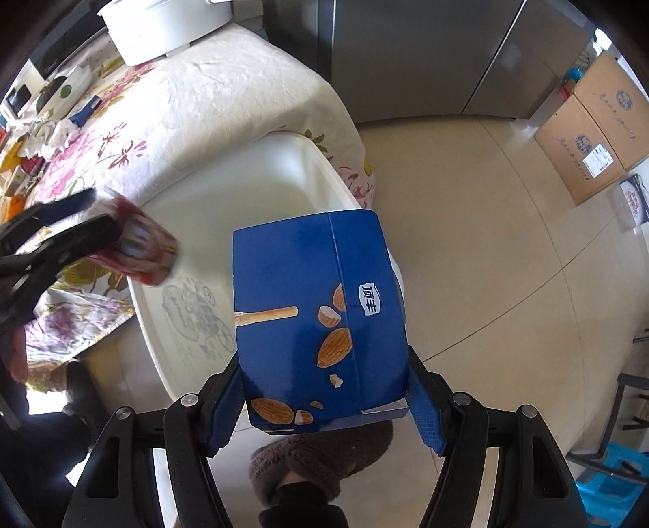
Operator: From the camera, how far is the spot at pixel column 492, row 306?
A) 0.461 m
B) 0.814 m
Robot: A
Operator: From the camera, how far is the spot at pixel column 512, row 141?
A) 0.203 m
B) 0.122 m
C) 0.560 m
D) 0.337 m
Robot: C
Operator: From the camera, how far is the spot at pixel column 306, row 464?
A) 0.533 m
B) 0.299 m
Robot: B
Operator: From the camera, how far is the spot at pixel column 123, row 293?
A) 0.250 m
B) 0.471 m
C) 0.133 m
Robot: A
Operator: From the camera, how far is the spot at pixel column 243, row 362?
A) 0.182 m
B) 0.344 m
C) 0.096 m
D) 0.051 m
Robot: C
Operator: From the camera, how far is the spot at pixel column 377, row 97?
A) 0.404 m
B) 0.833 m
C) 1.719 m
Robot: A
